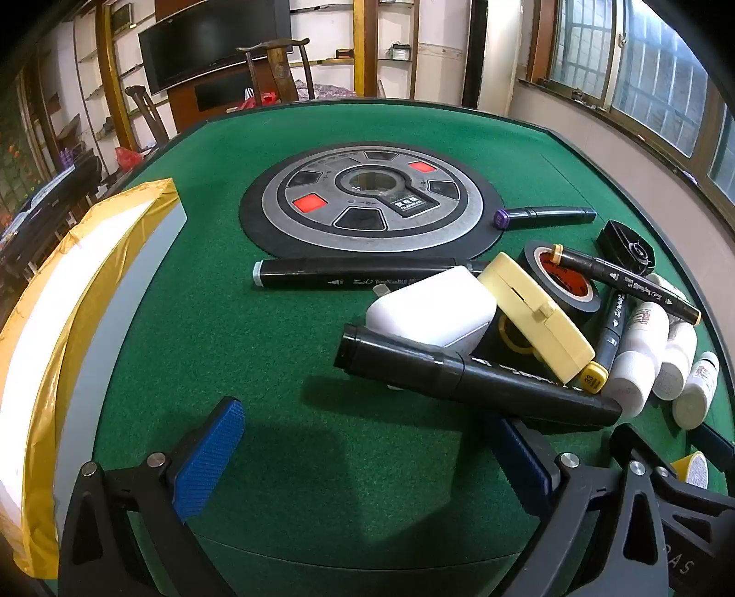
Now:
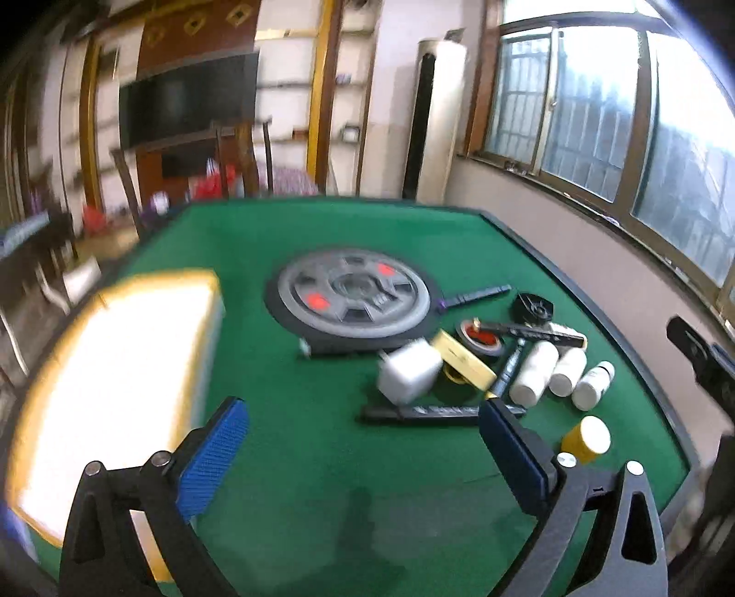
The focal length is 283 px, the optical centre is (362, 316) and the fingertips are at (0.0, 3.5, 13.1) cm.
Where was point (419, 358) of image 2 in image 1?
[452, 300]
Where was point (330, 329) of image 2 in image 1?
[314, 238]
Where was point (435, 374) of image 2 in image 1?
[480, 335]
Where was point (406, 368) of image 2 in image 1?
[418, 317]
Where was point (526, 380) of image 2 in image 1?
[630, 368]
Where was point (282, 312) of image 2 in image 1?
[254, 219]
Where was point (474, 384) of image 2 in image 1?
[548, 364]
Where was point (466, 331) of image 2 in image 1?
[542, 261]
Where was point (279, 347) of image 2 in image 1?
[231, 272]
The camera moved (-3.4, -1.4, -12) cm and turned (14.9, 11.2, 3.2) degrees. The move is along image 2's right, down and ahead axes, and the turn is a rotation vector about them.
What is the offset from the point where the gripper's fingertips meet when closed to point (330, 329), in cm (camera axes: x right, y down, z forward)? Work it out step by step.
In image 1: (314, 238)
Lens distortion: small
Corrected for the turn = (314, 238) rotated by (-14.9, -11.2, -3.2) degrees = (255, 316)
Disparity in x = 255 - 330 = -75 px
Pixels from centre = 255 - 362 = -107 px
Depth = (focal length · move right - pixels from centre · move ahead) / disparity = (283 · (-3.4) - (-107) · (-12)) / (-75) = (-962.2 - 1284) / (-75) = -2246.2 / (-75) = 29.9 cm
Right of the camera = (x - centre x) · depth / focal length = (330 - 362) · 29.9 / 283 = -3.4 cm
Down from the camera = (y - centre y) · depth / focal length = (329 - 316) · 29.9 / 283 = 1.4 cm
Offset = (right, down, depth) - fingertips = (-3.4, 1.4, 29.9) - (0.0, 3.5, 13.1) = (-3.4, -2.1, 16.8) cm
Between the fingers? no
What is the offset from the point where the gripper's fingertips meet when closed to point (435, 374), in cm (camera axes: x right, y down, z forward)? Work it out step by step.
In image 1: (480, 335)
Lens distortion: small
Corrected for the turn = (480, 335) rotated by (-14.9, -11.2, -3.2) degrees = (426, 403)
Disparity in y = 403 - 374 = 29 px
Pixels from centre = 403 - 316 = 87 px
Depth = (focal length · move down - pixels from centre · move ahead) / disparity = (283 · (-1.4) - 87 · (-12)) / 29 = (-396.2 - (-1044)) / 29 = 647.8 / 29 = 22.3 cm
Right of the camera ≈ 5.9 cm
Down from the camera ≈ 4.7 cm
Offset = (right, down, depth) - fingertips = (5.9, 4.7, 22.3) - (0.0, 3.5, 13.1) = (5.9, 1.2, 9.2) cm
Between the fingers? no
